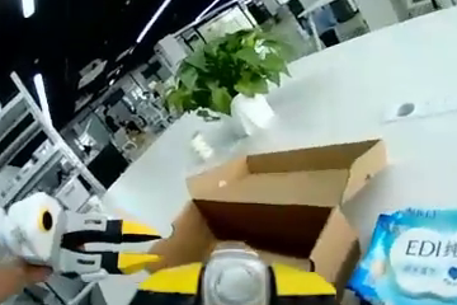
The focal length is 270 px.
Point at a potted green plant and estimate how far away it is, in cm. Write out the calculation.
Location: (226, 75)
Endpoints: (187, 58), (266, 88)
Apparent span = √((266 - 187)² + (88 - 58)²) = 85 px
True span ≈ 22.5 cm
Distance = focal length × true span / apparent span = 270 × 22.5 / 85 = 71.5 cm
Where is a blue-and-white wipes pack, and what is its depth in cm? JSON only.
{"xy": [439, 266], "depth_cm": 16.8}
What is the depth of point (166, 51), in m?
5.88
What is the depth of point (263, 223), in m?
0.36
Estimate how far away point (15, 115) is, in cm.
180.4
